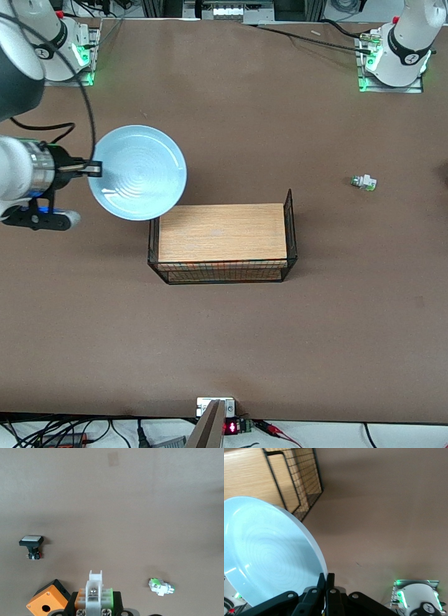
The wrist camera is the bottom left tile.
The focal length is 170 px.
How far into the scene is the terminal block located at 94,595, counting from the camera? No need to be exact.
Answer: Around 0.13 m.
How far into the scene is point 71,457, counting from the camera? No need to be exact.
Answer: Around 0.40 m.
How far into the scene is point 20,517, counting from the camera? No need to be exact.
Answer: Around 0.43 m.
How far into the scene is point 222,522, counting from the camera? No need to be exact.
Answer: Around 0.44 m.
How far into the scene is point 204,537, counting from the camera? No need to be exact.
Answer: Around 0.45 m.
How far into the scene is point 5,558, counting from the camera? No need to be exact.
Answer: Around 0.45 m.
